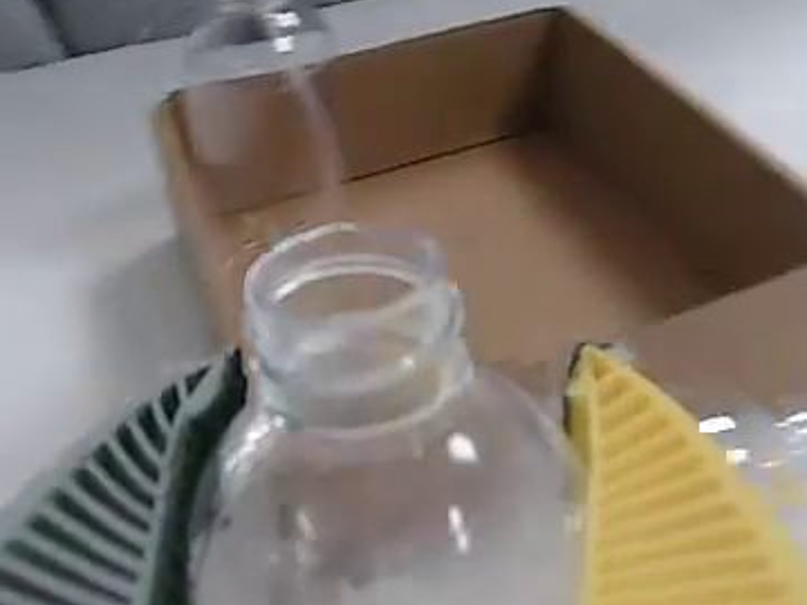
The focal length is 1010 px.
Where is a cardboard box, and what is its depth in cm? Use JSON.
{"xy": [597, 209], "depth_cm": 41.6}
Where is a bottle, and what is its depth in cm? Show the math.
Location: (388, 523)
Endpoints: (212, 468), (577, 486)
Span in pixels = √((577 − 212)² + (486 − 468)²) = 365 px
Actual span ≈ 4.0 cm
Depth = focal length × actual span / span in pixels = 1010 × 4.0 / 365 = 11.1 cm
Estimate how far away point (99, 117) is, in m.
0.512
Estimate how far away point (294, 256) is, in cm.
11.9
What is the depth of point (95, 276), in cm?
41.1
